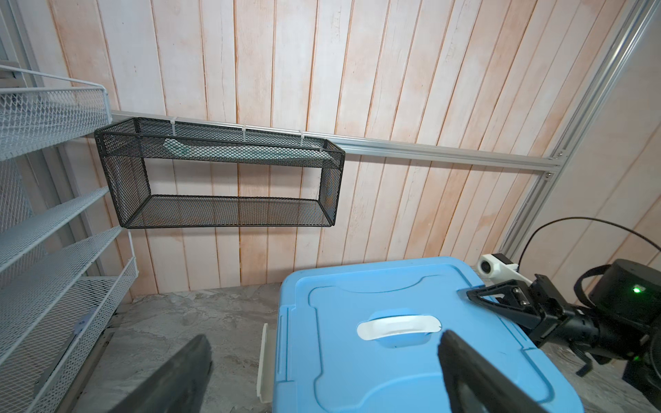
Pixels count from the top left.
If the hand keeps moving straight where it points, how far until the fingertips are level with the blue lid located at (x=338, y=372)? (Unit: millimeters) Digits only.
110

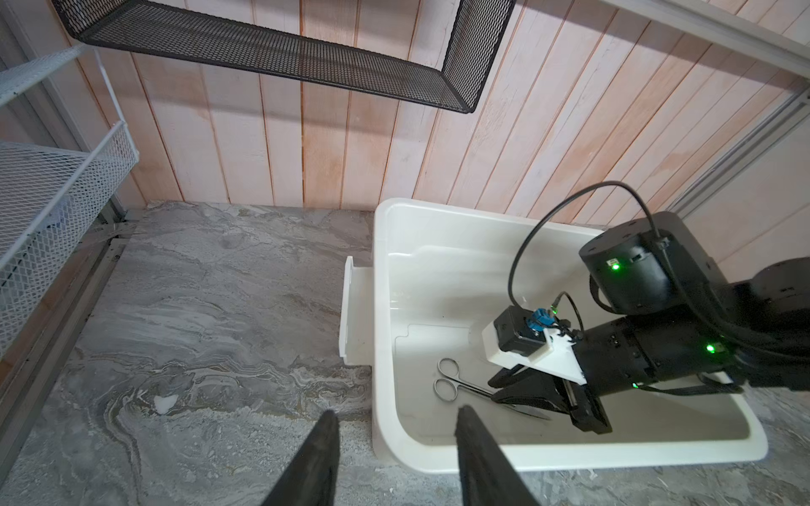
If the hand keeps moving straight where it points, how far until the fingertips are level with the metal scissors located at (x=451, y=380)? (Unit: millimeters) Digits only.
208

